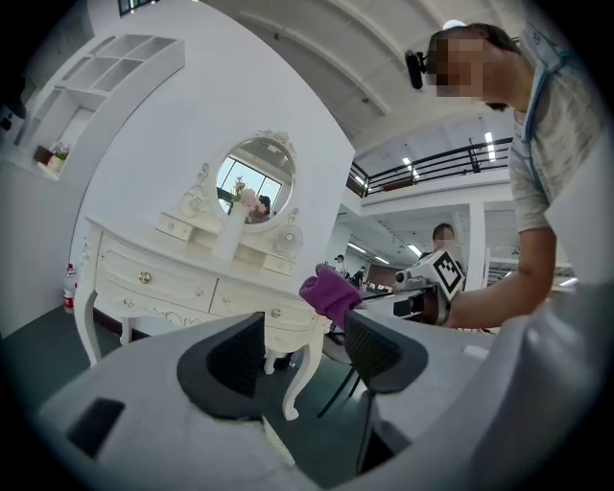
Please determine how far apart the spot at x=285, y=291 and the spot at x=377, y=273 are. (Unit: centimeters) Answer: 584.9 centimetres
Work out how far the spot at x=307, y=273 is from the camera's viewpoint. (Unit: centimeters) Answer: 98.0 centimetres
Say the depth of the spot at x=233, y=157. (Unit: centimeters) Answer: 72.7 centimetres
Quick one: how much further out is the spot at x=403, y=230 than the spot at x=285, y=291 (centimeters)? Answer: 313.8 centimetres
